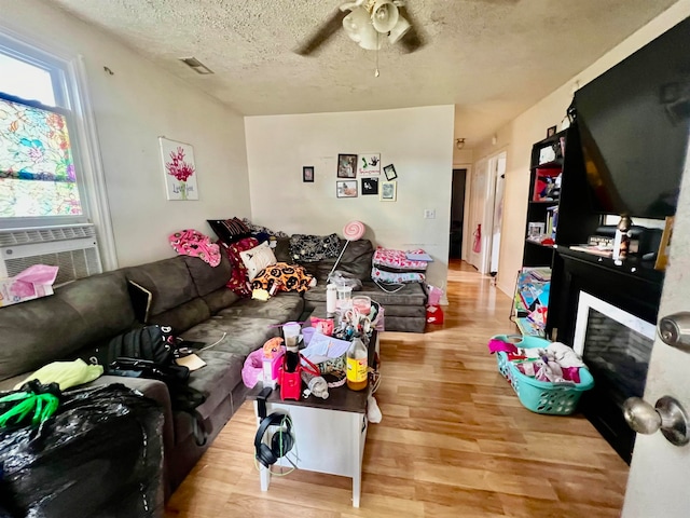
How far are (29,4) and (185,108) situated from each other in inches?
46.0

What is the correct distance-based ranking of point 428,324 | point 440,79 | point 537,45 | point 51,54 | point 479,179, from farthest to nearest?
point 479,179 > point 428,324 > point 440,79 > point 537,45 > point 51,54

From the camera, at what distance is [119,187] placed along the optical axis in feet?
6.89

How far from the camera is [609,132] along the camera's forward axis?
1717 millimetres

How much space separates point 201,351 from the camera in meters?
1.77

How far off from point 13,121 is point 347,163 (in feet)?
9.12

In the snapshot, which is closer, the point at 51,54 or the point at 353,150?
the point at 51,54

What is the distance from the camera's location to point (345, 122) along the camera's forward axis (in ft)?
11.6

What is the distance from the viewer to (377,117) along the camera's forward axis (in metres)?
3.47

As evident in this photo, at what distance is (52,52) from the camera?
1.68 metres

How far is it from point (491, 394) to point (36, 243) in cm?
287

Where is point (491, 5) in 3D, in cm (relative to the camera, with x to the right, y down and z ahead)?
(83, -144, 165)

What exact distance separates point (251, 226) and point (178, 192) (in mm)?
1098

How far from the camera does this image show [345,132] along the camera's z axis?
11.7ft

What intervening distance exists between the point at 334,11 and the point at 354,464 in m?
2.41

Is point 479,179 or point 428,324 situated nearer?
point 428,324

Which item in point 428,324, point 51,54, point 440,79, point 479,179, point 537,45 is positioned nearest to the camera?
point 51,54

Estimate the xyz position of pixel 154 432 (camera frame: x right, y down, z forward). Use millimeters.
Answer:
(-696, 633, 1062)

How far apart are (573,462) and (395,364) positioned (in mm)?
1169

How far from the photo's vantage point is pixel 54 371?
1142 millimetres

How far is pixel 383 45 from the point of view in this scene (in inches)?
81.9

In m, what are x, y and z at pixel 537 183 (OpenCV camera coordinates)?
(1.90, -0.74, 2.87)

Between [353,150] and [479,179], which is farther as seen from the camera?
[479,179]
